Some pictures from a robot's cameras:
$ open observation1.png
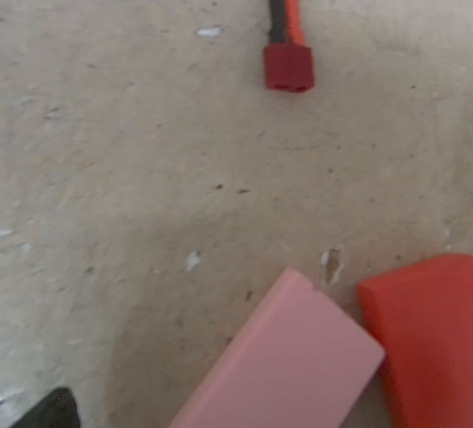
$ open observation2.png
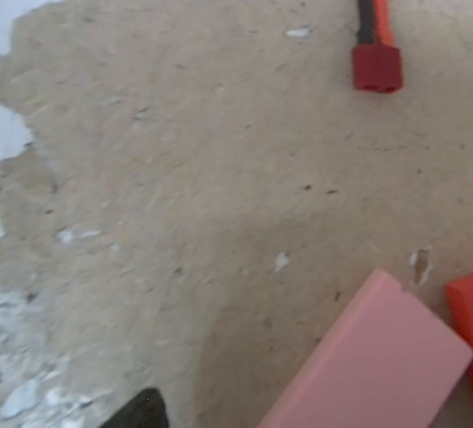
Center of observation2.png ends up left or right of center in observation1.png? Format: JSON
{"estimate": "left"}
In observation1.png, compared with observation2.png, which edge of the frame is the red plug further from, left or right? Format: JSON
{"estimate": "right"}
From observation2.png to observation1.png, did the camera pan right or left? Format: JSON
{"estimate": "right"}
